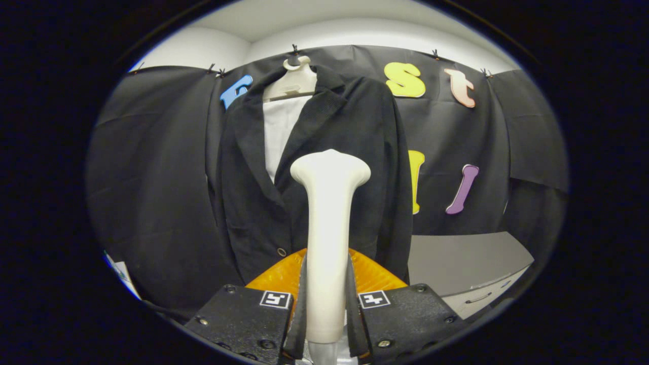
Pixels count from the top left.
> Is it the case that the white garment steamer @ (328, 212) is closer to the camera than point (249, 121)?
Yes.
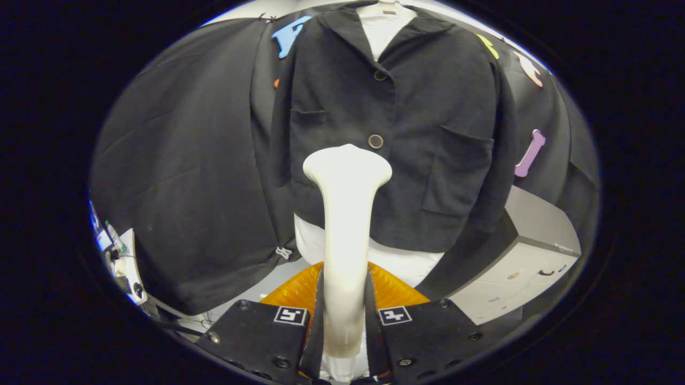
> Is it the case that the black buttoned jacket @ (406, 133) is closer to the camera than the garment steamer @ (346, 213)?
No.
